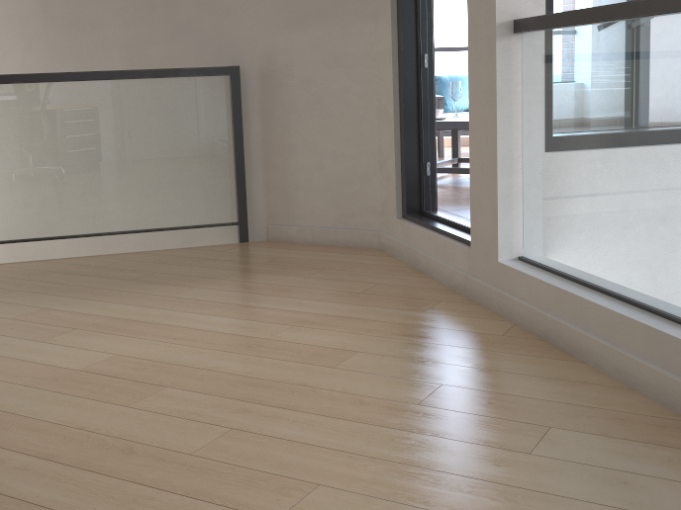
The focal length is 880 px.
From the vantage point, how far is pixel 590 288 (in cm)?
290

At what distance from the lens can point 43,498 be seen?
200cm

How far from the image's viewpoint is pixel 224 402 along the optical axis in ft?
8.36

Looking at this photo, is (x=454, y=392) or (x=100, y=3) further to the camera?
(x=100, y=3)

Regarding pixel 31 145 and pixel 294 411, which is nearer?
pixel 294 411

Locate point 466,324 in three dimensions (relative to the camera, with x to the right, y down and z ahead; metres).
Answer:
(0.46, 0.25, 3.25)

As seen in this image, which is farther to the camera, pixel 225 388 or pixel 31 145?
pixel 31 145

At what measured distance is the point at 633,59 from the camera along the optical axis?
8.40ft

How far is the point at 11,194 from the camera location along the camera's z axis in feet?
15.2

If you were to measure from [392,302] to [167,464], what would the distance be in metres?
1.60

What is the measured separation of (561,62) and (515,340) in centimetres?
96

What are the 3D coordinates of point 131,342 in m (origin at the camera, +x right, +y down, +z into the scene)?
(-0.75, 0.32, 3.16)

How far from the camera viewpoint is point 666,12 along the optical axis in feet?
7.75

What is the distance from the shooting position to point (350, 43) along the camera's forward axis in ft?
15.0

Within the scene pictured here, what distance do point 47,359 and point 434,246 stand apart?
1.77 metres

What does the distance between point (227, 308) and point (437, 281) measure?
0.97 m

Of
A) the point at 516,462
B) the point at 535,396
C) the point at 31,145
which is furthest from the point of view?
the point at 31,145

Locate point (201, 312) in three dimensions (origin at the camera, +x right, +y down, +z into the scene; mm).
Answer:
(-560, 232, 3534)

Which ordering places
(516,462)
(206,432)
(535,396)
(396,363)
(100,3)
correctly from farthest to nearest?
1. (100,3)
2. (396,363)
3. (535,396)
4. (206,432)
5. (516,462)

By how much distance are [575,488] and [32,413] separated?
4.92ft

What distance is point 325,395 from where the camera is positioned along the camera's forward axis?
2576 millimetres

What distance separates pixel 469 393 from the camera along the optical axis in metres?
2.56

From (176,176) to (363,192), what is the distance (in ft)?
3.48
